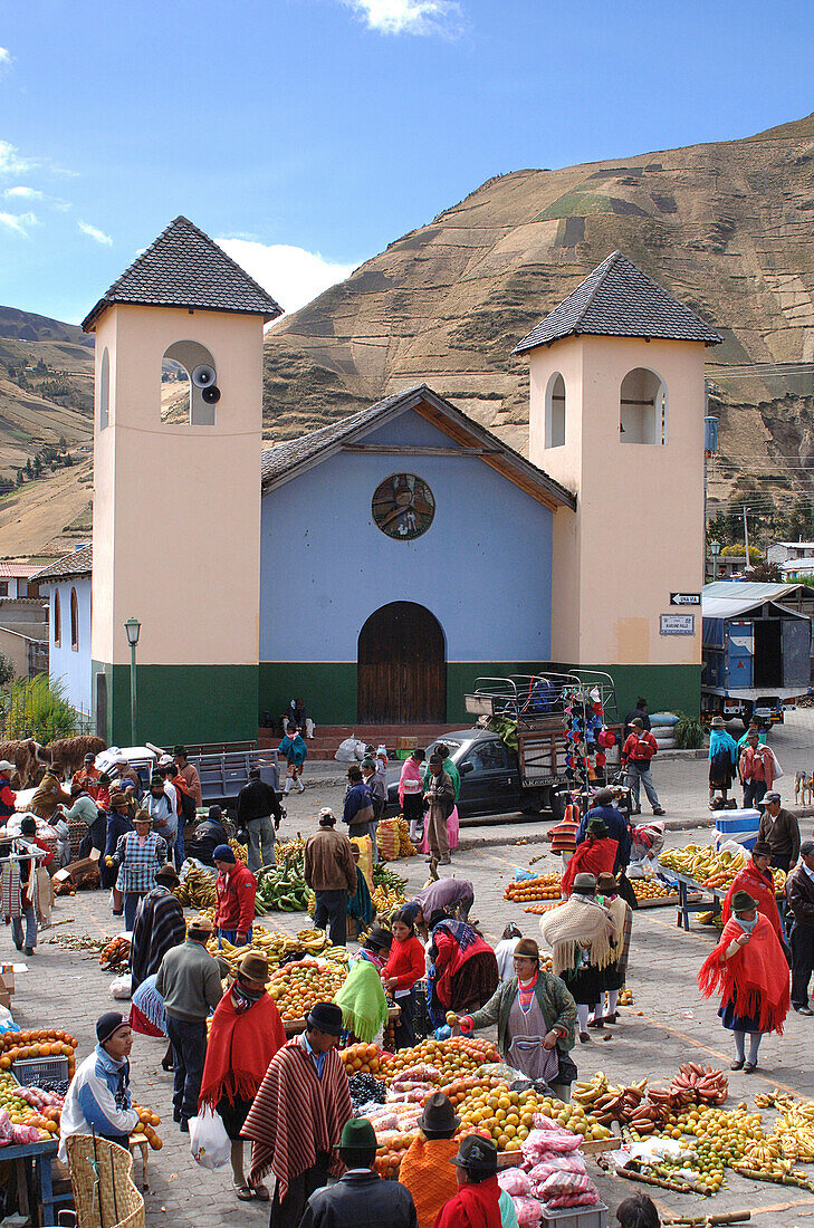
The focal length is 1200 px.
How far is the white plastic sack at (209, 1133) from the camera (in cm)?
721.9
